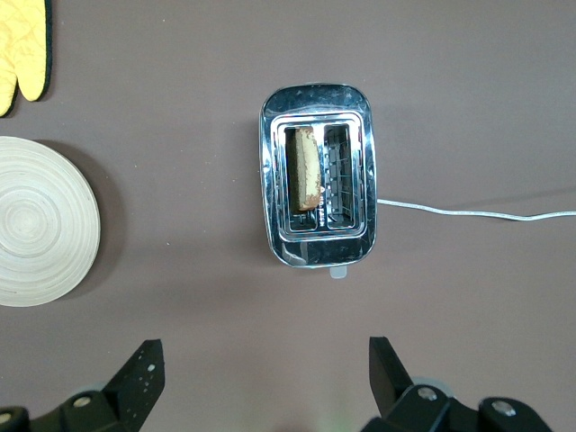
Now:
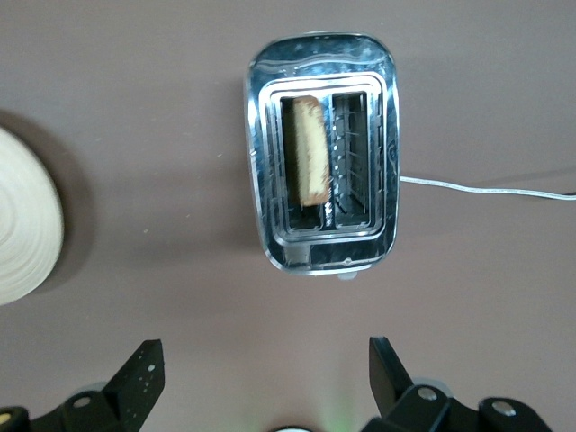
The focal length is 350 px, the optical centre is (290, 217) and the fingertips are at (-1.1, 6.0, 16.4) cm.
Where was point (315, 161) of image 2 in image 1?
[310, 171]
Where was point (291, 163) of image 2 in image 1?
[293, 180]
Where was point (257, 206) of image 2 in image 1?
[266, 210]
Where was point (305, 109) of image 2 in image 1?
[303, 134]
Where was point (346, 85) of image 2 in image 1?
[333, 119]
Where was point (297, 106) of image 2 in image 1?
[297, 133]
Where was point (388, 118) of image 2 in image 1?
[366, 143]
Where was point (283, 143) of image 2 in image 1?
[287, 163]
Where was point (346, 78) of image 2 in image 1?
[333, 115]
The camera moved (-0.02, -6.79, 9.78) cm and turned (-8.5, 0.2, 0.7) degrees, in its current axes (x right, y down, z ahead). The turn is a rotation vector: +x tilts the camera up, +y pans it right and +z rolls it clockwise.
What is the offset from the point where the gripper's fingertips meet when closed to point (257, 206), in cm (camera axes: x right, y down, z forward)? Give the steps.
Match in image 1: (266, 210)
Lens distortion: small
Corrected for the turn = (266, 210) rotated by (8.5, -0.2, -0.7) degrees = (264, 158)
Disparity in y = 158 − 206 = -48 px
Pixels from centre = 158 − 217 = -59 px
Depth = (focal length × move down − pixels from centre × move ahead) / disparity = (350 × (-6.79) − (-59) × 9.78) / (-48) = (-2376.5 − (-577.02)) / (-48) = -1799.48 / (-48) = 37.5 cm
Right of the camera = (x − centre x) × depth / focal length = (257 − 290) × 37.5 / 350 = -3.5 cm
Down from the camera = (y − centre y) × depth / focal length = (206 − 217) × 37.5 / 350 = -1.2 cm
From the fingertips = (right, down, depth) − fingertips = (-3.5, -1.2, 37.5) − (-1.1, 6.0, 16.4) = (-2.4, -7.2, 21.1) cm
Between the fingers? no
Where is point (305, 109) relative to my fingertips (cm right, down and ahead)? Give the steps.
Match in image 1: (303, 134)
Lens distortion: small
Corrected for the turn = (303, 134) rotated by (8.5, -0.2, -0.7) degrees = (301, 77)
Disparity in y = 77 − 109 = -32 px
Pixels from centre = 77 − 217 = -140 px
Depth = (focal length × move down − pixels from centre × move ahead) / disparity = (350 × (-6.79) − (-140) × 9.78) / (-32) = (-2376.5 − (-1369.2)) / (-32) = -1007.3 / (-32) = 31.5 cm
Right of the camera = (x − centre x) × depth / focal length = (305 − 290) × 31.5 / 350 = 1.4 cm
Down from the camera = (y − centre y) × depth / focal length = (109 − 217) × 31.5 / 350 = -9.7 cm
From the fingertips = (right, down, depth) − fingertips = (1.4, -9.7, 31.5) − (-1.1, 6.0, 16.4) = (2.5, -15.7, 15.1) cm
Between the fingers? no
